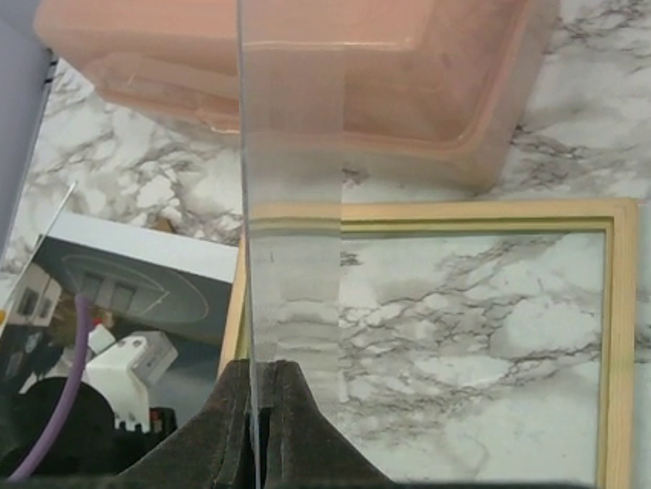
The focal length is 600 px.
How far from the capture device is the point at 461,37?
386mm

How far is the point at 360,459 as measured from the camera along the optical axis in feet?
0.273

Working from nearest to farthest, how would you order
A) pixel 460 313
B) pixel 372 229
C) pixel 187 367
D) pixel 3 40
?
pixel 460 313, pixel 372 229, pixel 187 367, pixel 3 40

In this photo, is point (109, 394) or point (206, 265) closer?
point (109, 394)

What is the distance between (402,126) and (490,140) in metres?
0.077

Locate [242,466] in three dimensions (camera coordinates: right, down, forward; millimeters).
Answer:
(-12, 31, 82)

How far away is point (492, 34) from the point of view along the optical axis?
1.362ft

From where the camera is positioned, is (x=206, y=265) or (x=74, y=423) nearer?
(x=74, y=423)

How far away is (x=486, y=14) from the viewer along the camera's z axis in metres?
0.401

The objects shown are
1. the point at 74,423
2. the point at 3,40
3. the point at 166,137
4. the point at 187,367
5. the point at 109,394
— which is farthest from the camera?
the point at 3,40

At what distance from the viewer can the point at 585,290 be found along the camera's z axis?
471 millimetres

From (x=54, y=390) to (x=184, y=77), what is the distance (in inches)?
10.87

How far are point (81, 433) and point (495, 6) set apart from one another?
0.370 metres

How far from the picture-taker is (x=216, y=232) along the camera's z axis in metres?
0.654

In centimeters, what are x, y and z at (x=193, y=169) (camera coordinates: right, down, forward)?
(-15.4, -8.6, 70.1)

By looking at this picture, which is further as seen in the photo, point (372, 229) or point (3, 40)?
point (3, 40)

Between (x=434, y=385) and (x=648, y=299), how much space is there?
0.565 ft

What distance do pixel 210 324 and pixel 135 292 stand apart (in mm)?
120

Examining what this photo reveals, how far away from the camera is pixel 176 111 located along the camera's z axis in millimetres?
556

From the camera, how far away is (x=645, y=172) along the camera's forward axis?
0.480 m

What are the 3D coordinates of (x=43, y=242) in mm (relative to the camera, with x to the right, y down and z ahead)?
(-376, -2, 783)

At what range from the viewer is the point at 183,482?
0.237 feet

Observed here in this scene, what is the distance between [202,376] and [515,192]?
1.133 feet
